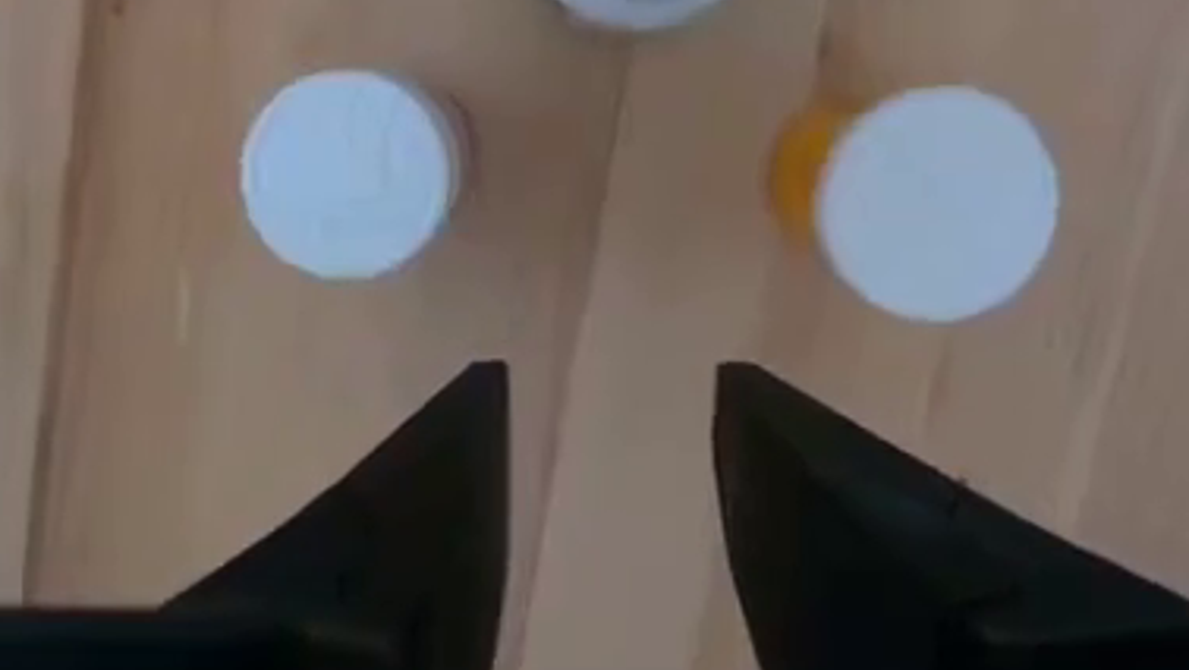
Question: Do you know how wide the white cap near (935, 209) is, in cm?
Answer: 4.8 cm wide.

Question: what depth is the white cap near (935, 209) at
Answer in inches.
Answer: Looks like 8.1 in.

